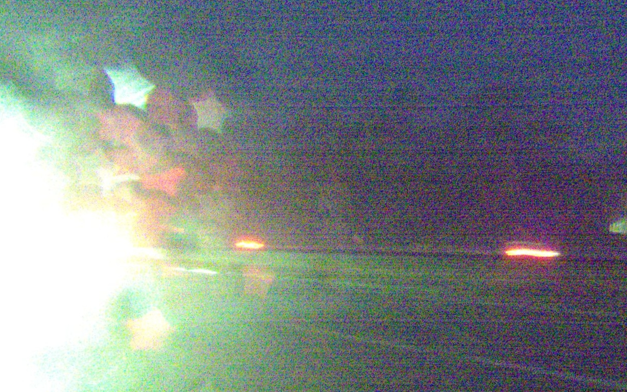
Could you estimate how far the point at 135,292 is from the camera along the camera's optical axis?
42.4ft

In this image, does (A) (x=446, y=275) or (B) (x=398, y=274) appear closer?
(A) (x=446, y=275)

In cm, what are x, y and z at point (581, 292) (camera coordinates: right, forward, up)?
(506, 909, -176)

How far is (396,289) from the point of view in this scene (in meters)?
12.0

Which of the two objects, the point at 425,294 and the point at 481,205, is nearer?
the point at 425,294

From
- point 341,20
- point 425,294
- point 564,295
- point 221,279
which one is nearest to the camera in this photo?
point 341,20

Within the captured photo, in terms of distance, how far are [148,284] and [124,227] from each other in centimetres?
4178

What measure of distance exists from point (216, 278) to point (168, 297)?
4.55 m

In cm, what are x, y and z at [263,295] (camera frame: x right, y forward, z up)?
(-113, 1159, -221)

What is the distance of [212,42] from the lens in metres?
1.54

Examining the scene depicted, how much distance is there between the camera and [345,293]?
11.9 metres

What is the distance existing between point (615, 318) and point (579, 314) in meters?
0.61

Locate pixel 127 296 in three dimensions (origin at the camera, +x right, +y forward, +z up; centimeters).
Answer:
(-430, 1214, -229)

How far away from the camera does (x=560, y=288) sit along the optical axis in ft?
30.5

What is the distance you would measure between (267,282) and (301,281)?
3.85 ft

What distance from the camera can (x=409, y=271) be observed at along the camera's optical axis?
1205 cm

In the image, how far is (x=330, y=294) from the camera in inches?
455

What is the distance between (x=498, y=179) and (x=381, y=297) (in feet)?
148

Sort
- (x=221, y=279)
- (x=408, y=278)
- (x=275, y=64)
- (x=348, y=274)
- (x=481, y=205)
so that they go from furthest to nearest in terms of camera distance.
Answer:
(x=481, y=205), (x=221, y=279), (x=348, y=274), (x=408, y=278), (x=275, y=64)

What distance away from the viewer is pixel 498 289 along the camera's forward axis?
1014 centimetres

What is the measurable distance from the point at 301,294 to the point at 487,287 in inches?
162

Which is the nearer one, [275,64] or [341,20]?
[341,20]

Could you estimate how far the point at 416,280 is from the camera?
11.8 metres
